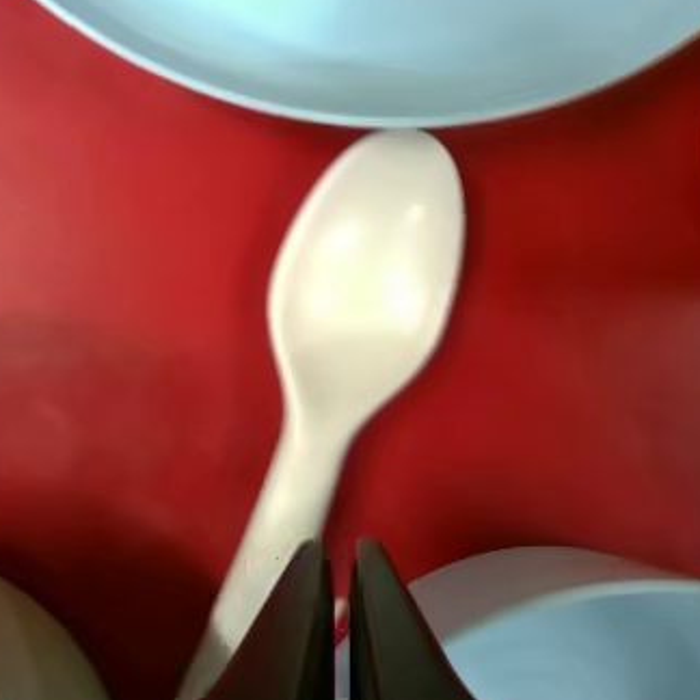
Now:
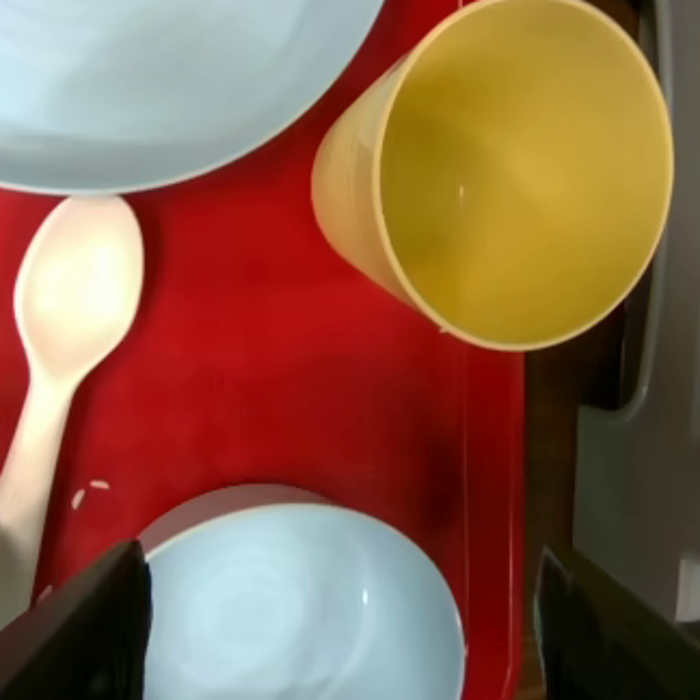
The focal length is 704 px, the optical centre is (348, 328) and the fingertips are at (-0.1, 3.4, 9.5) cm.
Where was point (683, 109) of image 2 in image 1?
out of view
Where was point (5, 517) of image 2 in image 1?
[232, 631]
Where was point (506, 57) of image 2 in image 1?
out of view
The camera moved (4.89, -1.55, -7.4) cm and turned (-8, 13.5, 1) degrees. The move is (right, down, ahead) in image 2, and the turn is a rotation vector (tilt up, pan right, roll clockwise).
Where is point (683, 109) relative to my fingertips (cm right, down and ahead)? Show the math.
In image 1: out of view, so can't triangulate
Estimated depth: about 21.1 cm
Right of the camera: about 10.2 cm
Down from the camera: about -6.6 cm
Offset = (right, down, depth) - fingertips = (10.2, -6.6, 21.1) - (-0.1, 3.4, 9.5) = (10.3, -10.0, 11.6) cm
Would closing now pinch that exact spot? no
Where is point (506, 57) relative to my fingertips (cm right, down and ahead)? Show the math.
In image 1: out of view, so can't triangulate
Estimated depth: about 17.2 cm
Right of the camera = (x - centre x) * depth / focal length = (506 - 348) * 17.2 / 704 = 3.9 cm
Down from the camera = (y - centre y) * depth / focal length = (57 - 328) * 17.2 / 704 = -6.6 cm
Offset = (right, down, depth) - fingertips = (3.9, -6.6, 17.2) - (-0.1, 3.4, 9.5) = (4.0, -10.0, 7.7) cm
Would closing now pinch that exact spot? no
